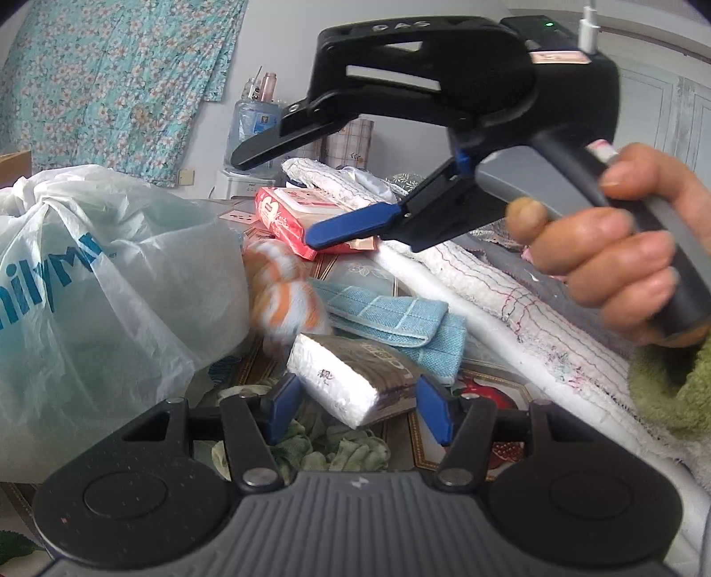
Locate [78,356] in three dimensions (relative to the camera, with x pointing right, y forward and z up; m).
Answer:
(-0.100, 0.087, -0.019)

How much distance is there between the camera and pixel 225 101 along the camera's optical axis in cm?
138.4

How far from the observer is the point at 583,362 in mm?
226

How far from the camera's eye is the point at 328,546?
42 millimetres

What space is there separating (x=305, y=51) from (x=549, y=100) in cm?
189.6

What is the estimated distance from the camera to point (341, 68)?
10.5cm

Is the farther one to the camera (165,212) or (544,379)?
(544,379)

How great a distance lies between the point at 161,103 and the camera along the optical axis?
1.219 meters

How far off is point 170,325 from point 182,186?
5.668 feet

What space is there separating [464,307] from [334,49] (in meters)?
0.257

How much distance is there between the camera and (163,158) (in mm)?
1360

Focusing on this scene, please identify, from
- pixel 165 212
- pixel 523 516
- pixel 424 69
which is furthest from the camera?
pixel 165 212

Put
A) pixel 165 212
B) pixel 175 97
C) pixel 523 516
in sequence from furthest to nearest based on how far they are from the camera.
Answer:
pixel 175 97, pixel 165 212, pixel 523 516

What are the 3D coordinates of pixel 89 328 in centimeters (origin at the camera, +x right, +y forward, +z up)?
(-9.9, 9.2, -0.9)

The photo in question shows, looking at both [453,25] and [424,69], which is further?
[424,69]

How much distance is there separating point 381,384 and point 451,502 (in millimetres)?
83

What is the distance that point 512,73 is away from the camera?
103 mm

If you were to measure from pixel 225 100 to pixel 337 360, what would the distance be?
1775mm

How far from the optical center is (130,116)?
45.69 inches

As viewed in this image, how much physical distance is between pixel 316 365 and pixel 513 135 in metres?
0.135

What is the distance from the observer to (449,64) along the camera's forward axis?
10.5 centimetres

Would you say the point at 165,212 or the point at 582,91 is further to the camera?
the point at 165,212

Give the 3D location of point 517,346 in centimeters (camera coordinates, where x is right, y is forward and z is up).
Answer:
(13.5, 26.4, -3.7)
